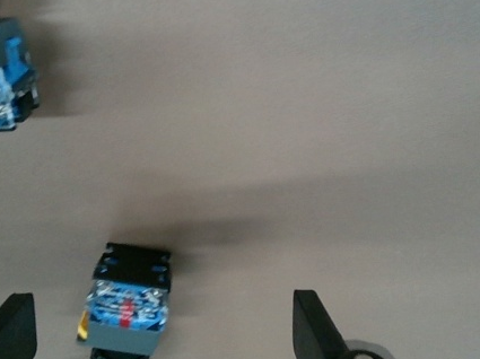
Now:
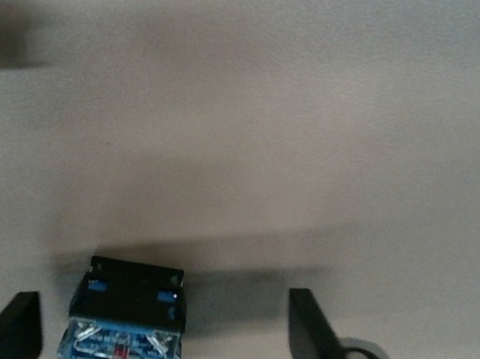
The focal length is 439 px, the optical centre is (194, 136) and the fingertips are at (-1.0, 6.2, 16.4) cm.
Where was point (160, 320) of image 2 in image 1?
[154, 282]
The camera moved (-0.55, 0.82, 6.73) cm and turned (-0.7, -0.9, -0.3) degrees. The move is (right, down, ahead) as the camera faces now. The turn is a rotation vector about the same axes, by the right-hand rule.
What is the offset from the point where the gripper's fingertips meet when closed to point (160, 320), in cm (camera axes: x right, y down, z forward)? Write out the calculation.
Same point in image 1: (154, 282)
Lens distortion: small
Without the rotation = (154, 282) rotated by (0.7, 0.9, 0.3) degrees = (160, 276)
Parallax in y = 276 - 320 = -44 px
Pixels from centre = 276 - 136 = 140 px
Depth = (focal length * move down - pixels from centre * move ahead) / parallax = (439 * 0.82 - 140 * 6.73) / (-44) = (359.98 - 942.2) / (-44) = -582.22 / (-44) = 13.2 cm
Right of the camera = (x - centre x) * depth / focal length = (160 - 194) * 13.2 / 439 = -1.0 cm
Down from the camera = (y - centre y) * depth / focal length = (320 - 136) * 13.2 / 439 = 5.5 cm
From the fingertips = (right, down, depth) - fingertips = (-1.0, 5.5, 13.2) - (-1.0, 6.2, 16.4) = (0.0, -0.7, -3.2) cm
Between the fingers? maybe
